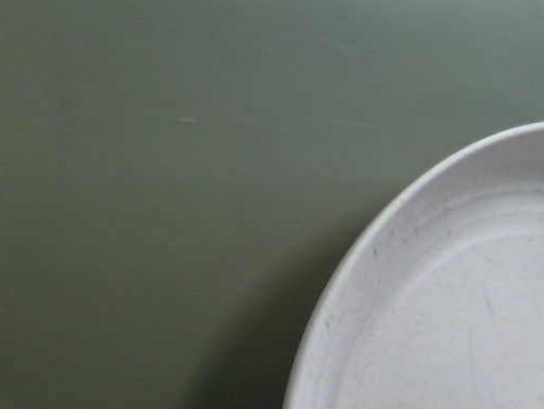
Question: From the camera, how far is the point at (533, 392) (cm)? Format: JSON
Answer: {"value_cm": 18.8}

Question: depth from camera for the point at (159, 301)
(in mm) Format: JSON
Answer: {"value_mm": 170}

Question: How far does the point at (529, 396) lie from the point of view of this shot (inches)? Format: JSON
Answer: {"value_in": 7.4}

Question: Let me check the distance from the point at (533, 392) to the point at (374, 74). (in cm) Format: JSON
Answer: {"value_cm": 13.2}

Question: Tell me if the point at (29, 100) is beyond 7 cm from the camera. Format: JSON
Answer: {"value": true}

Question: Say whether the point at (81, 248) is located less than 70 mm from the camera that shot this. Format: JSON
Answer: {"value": false}

